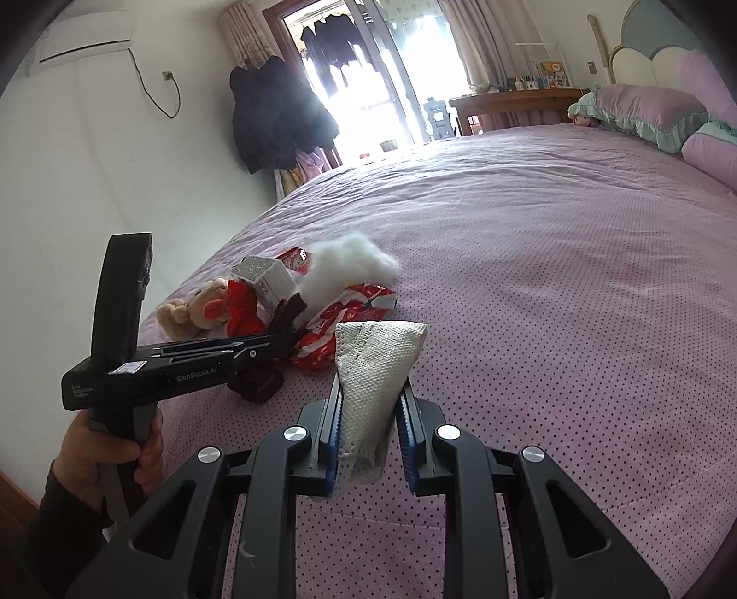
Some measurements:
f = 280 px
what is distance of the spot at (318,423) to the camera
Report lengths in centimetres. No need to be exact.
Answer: 9
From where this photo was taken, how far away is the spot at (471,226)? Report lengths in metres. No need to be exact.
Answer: 0.32
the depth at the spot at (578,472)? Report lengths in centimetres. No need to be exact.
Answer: 9
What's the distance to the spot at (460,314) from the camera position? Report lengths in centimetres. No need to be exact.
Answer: 20
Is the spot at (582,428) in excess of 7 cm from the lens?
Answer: Yep.
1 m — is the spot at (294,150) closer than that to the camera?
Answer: Nope.
